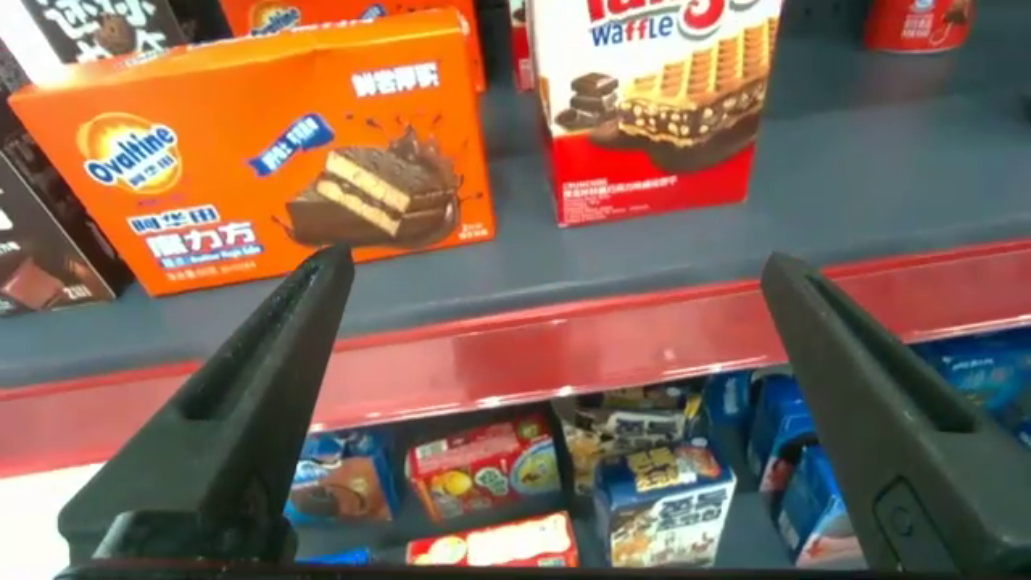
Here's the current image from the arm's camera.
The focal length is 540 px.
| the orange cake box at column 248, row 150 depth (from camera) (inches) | 8.7 |
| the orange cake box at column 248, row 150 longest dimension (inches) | 6.7 |
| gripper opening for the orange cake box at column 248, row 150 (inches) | 4.0 |
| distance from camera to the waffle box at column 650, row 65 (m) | 0.219 |
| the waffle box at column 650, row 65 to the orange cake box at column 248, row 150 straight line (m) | 0.168 |
